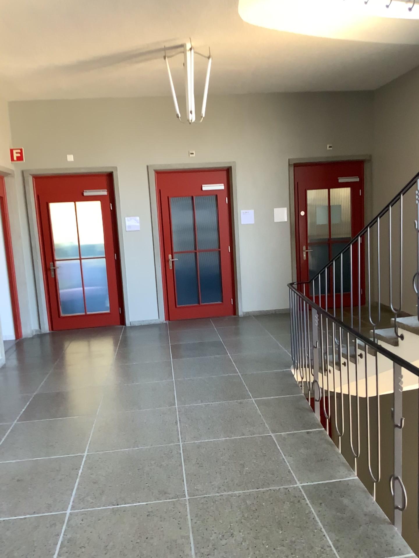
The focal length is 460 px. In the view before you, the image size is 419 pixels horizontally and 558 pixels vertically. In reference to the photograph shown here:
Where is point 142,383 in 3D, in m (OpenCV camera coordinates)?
(-0.67, 1.11, 4.65)

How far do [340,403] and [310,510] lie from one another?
792 millimetres

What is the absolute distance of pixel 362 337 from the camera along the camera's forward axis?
3059 millimetres

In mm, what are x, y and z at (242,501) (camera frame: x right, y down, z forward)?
(194, 1314, 2662)

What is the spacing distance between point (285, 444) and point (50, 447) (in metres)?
1.72

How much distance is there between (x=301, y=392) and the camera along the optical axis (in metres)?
4.16

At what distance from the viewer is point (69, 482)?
2.96 m

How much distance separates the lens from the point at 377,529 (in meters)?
2.38

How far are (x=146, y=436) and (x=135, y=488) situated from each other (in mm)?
678

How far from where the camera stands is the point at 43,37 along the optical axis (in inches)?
173

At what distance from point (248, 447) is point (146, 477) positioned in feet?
2.50

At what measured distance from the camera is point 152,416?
3.86m

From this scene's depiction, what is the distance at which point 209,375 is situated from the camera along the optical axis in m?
4.83

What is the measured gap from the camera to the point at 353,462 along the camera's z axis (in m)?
2.86

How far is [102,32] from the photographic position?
438cm

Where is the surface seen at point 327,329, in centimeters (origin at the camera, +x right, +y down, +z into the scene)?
(95, 45, 371)
